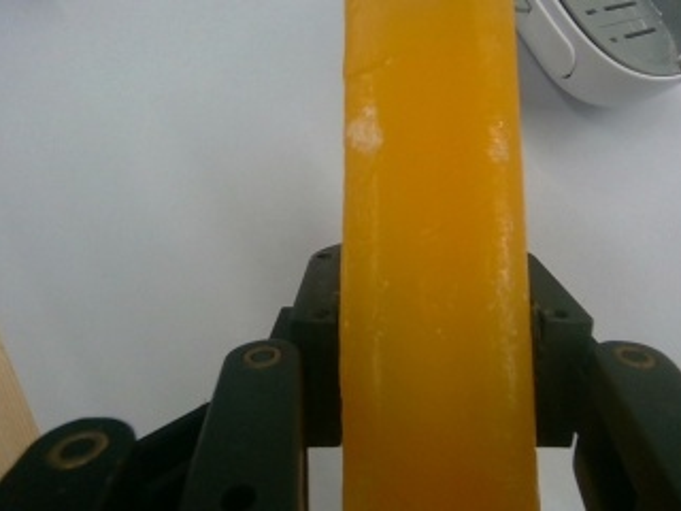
The depth of the point at (267, 294) is 20.8 cm.
The photo places the point at (326, 209) at a depth of 21.6 cm.
Relative to the camera, the point at (450, 107) sits at a depth of 7.6 cm.
Given the point at (105, 58) and the point at (490, 397), the farther one from the lens is the point at (105, 58).
The distance from the point at (267, 294) to the point at (326, 209) is 4.7 cm.
The camera sees the point at (537, 345) at a depth of 7.6 cm.
The point at (409, 458) appears at a camera distance of 7.0 cm.
